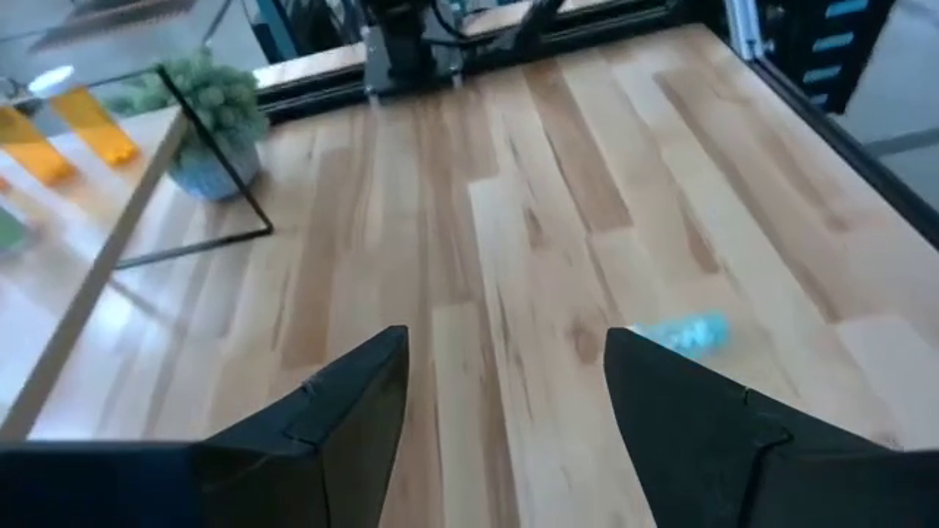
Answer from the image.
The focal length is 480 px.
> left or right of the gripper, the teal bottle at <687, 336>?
right
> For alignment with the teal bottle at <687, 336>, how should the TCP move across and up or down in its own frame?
right 12.8cm; down 9.1cm
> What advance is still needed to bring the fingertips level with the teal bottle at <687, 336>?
17.7cm
